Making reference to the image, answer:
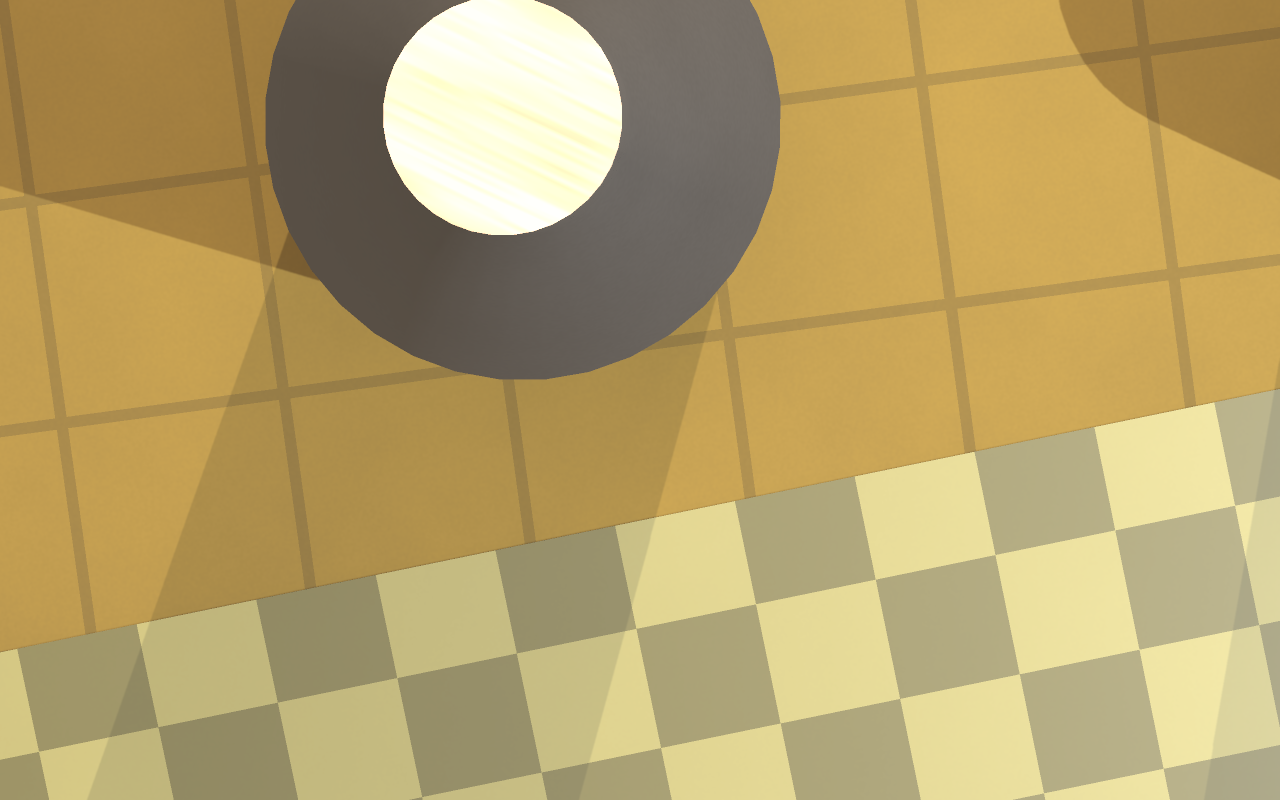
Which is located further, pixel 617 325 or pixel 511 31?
pixel 617 325

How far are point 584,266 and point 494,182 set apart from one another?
8.1cm

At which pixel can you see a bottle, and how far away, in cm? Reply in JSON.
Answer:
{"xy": [519, 162], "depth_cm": 66.8}

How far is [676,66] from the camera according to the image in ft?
2.459

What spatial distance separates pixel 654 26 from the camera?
2.456 ft

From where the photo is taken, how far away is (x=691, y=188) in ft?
2.482

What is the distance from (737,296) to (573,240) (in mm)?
233

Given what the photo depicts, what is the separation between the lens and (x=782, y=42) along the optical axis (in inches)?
38.11

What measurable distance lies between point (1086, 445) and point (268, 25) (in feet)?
0.549

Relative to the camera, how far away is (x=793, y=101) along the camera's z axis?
969mm

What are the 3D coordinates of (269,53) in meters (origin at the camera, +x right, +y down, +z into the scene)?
(-0.067, -0.063, 0.968)

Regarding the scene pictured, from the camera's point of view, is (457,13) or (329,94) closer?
(457,13)

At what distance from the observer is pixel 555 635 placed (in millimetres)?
973

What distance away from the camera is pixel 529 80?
66.8 centimetres

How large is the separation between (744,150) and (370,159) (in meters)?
0.059

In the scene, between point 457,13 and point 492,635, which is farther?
point 492,635

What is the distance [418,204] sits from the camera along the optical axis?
73.7 cm

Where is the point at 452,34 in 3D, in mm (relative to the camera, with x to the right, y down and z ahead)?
(-24, -46, 668)
